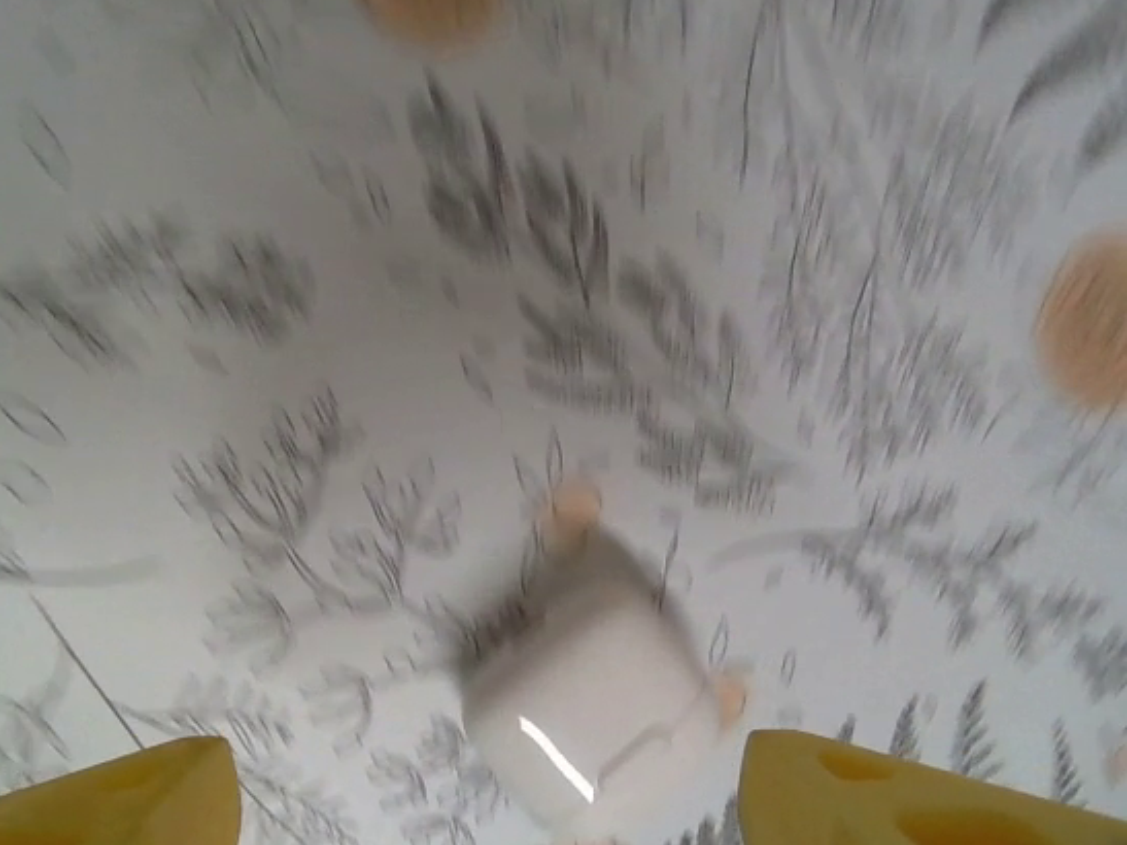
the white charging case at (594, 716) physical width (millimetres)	46
